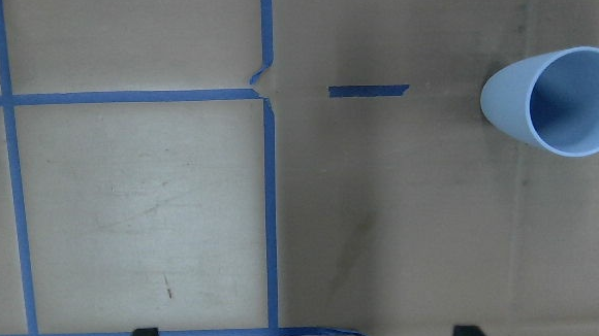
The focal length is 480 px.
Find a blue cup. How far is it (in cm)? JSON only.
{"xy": [549, 101], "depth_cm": 42.7}
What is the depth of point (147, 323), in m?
0.48
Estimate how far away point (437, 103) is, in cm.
44.7
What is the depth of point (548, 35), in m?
0.44
